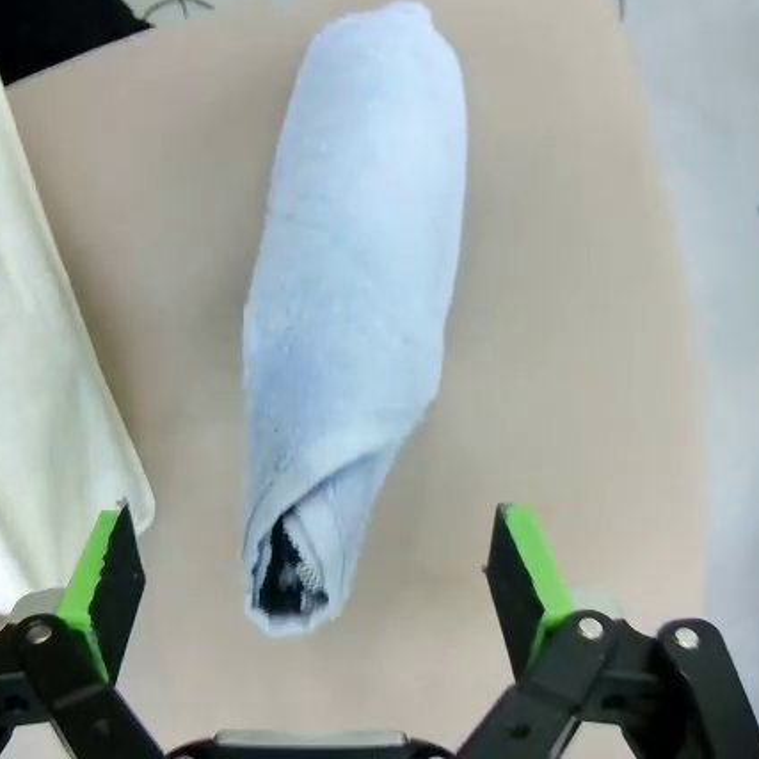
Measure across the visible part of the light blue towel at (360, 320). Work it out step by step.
Actual span ≈ 6.2 cm
Opposite edges: (248, 304), (443, 333)
Span in the image = √((443 − 248)² + (333 − 304)²) = 197 px
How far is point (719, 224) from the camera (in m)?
1.187
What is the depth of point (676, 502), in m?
0.341
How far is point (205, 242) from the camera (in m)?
0.314
